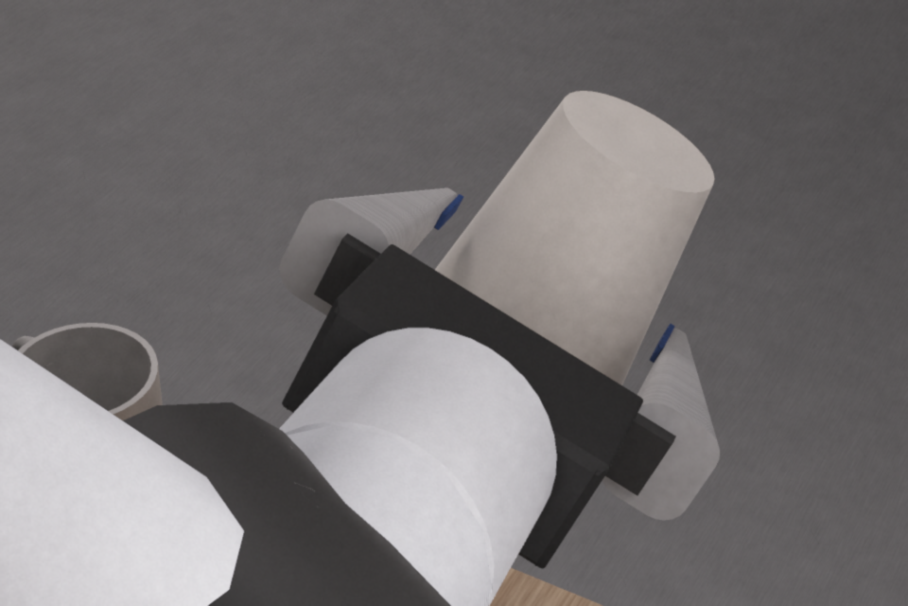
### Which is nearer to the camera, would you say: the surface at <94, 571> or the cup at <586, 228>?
The surface at <94, 571>.

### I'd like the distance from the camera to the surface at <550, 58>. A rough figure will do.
2.9 m.

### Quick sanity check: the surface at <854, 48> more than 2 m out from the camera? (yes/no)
Yes.

